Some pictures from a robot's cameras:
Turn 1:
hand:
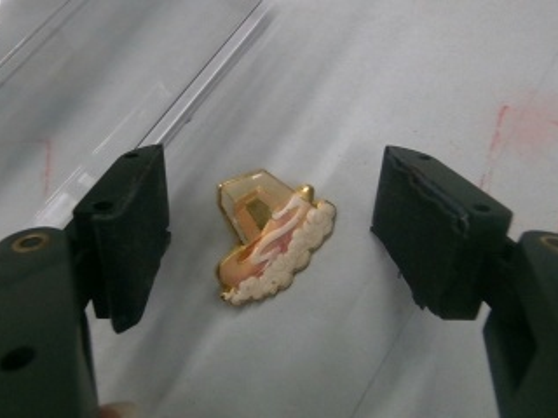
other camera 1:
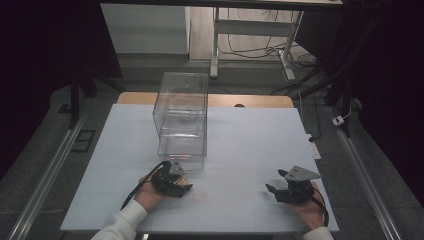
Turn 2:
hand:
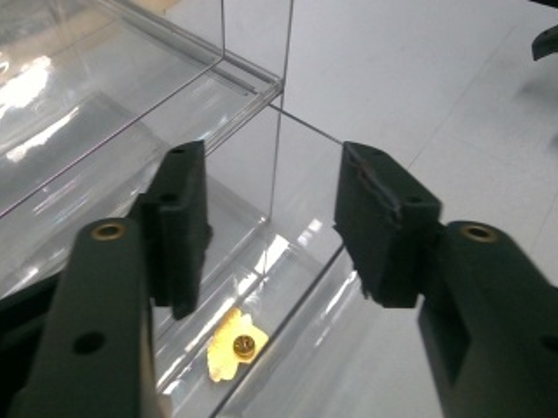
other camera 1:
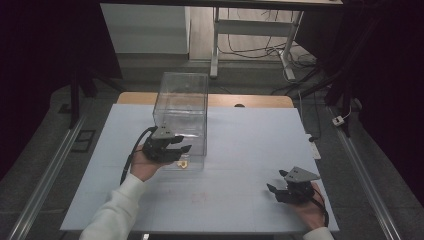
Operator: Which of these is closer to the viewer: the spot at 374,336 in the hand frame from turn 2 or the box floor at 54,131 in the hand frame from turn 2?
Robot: The spot at 374,336 in the hand frame from turn 2.
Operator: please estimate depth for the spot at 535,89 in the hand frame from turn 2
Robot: Approx. 345 millimeters.
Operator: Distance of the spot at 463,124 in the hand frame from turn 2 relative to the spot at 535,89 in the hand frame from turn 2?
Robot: Approx. 88 millimeters.
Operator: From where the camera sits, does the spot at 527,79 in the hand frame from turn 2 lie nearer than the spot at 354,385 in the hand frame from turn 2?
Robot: No.
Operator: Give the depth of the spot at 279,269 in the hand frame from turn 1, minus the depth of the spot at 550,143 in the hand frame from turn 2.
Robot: -209 millimeters.
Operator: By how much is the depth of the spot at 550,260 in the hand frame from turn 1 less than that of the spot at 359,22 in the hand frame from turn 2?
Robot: 326 millimeters.
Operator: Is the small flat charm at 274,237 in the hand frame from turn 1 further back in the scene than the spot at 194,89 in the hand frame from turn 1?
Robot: No.
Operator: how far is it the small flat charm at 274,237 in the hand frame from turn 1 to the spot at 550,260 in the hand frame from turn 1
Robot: Approx. 57 millimeters.
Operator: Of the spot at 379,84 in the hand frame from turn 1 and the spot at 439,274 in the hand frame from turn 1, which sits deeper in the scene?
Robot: The spot at 379,84 in the hand frame from turn 1.
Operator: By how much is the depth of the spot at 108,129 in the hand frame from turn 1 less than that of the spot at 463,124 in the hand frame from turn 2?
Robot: 200 millimeters.
